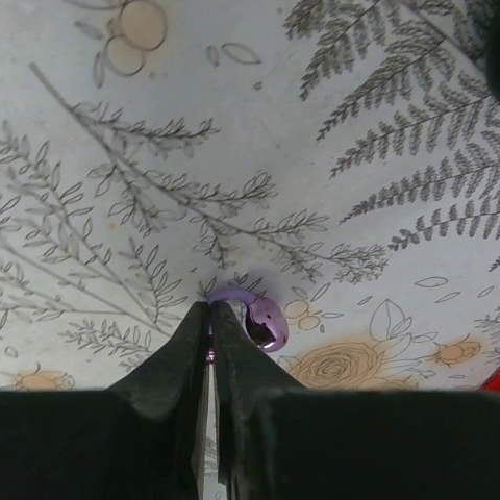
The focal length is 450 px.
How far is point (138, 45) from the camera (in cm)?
9.5
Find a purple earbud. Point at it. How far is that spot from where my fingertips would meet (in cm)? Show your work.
Where the fingertips would meet: at (211, 310), depth ≈ 14.9 cm
Purple earbud: at (266, 320), depth ≈ 15.5 cm
Forward = object depth − fingertip depth = 15.5 − 14.9 = 0.6 cm
Right of the fingertips ≈ 1.9 cm
Down from the fingertips ≈ 0.4 cm
Total distance = √(forward² + right² + down²) = √(0.6² + 1.9² + 0.4²) = 2.0 cm
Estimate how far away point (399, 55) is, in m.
0.10
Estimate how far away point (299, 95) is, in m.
0.11
